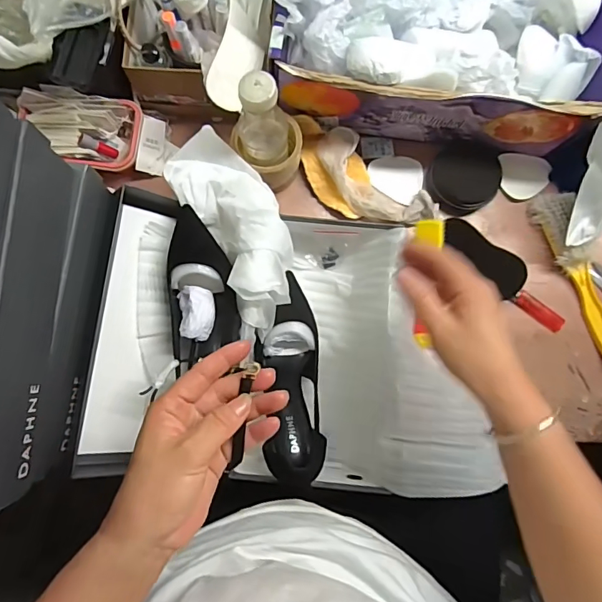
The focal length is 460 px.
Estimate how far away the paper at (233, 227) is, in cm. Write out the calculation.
Edge pixels: (185, 144), (272, 325)
True size ≈ 24.2 cm
Apparent size = √((272 − 185)² + (325 − 144)²) = 201 px
Depth = focal length × true size ÷ apparent size = 460 × 24.2 ÷ 201 = 55.4 cm
